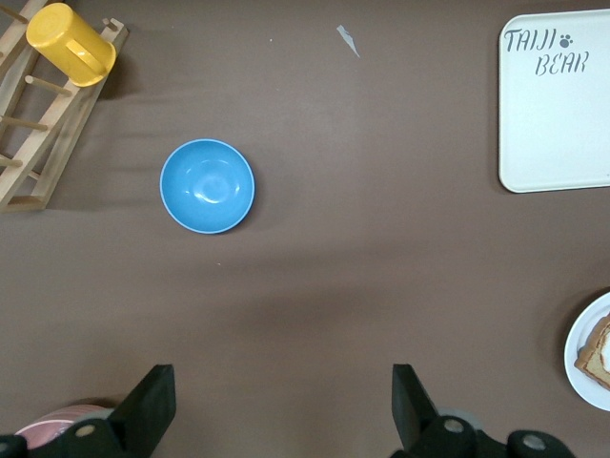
Query: Pushing the blue bowl located at column 206, row 185 leftward: does that bring it nearer the image centre?
Result: no
Query: Would turning the camera to the right make the round white plate located at column 592, row 391 drift toward the edge of the frame?
Result: no
